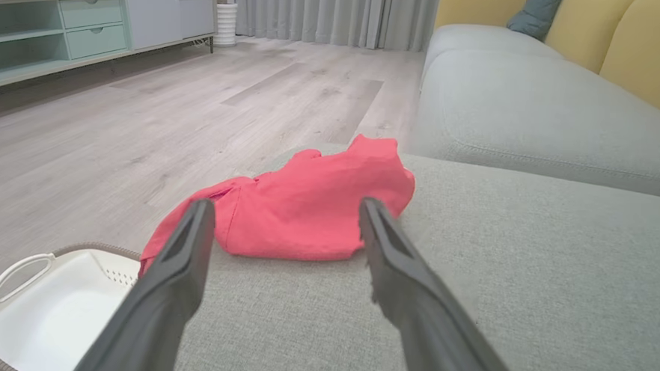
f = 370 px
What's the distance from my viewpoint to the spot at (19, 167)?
111 cm
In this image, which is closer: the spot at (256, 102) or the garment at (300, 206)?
the garment at (300, 206)
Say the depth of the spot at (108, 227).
90 cm
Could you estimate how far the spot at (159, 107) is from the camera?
174 cm
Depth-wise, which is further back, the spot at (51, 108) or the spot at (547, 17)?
the spot at (547, 17)
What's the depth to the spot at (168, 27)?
240 cm
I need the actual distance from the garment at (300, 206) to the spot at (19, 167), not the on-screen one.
130 cm
